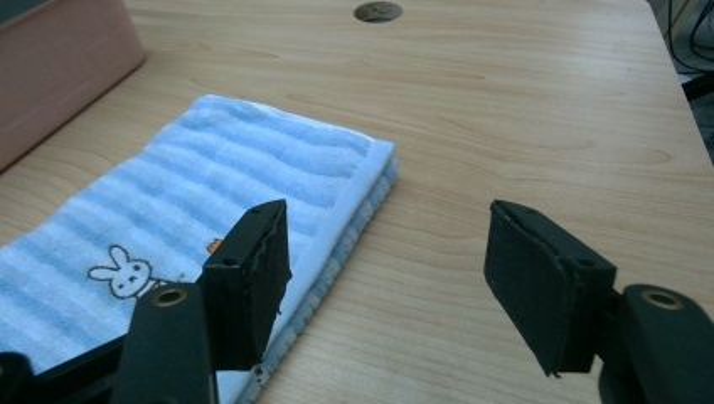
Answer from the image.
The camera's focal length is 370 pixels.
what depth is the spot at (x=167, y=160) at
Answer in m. around 0.216 metres
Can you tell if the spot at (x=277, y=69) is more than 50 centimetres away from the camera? no
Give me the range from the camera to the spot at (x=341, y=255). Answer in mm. around 177 millimetres
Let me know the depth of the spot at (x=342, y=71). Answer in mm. around 298 millimetres
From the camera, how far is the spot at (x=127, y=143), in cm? around 25.8 centimetres
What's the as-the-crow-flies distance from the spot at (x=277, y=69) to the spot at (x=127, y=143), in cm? around 12.9 centimetres
